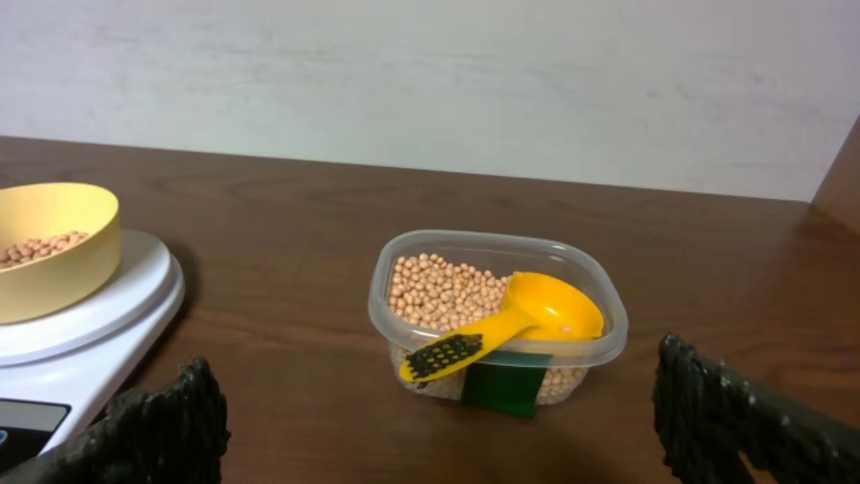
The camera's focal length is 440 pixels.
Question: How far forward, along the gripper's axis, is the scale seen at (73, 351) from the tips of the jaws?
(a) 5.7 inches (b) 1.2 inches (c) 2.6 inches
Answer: a

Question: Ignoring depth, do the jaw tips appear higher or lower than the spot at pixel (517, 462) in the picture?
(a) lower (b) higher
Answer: b

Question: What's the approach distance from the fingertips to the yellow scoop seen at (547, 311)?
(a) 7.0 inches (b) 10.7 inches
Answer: a

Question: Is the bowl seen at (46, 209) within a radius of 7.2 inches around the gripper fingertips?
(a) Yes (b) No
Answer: b

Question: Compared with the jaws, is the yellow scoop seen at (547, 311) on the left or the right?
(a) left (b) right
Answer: b

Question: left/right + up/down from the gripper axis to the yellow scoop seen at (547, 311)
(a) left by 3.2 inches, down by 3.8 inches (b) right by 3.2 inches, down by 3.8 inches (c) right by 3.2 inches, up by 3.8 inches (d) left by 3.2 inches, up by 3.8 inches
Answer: b

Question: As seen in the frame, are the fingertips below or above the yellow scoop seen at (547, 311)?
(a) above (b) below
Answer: b

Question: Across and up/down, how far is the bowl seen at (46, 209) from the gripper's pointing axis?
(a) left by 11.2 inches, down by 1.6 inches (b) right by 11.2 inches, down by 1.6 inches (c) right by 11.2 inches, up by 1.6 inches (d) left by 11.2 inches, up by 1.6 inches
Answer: a

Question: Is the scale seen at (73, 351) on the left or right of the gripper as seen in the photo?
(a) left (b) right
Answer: a

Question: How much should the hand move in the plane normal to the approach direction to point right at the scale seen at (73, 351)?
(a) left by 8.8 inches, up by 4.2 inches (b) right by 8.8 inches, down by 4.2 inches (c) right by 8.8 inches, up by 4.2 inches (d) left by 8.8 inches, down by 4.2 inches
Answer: d

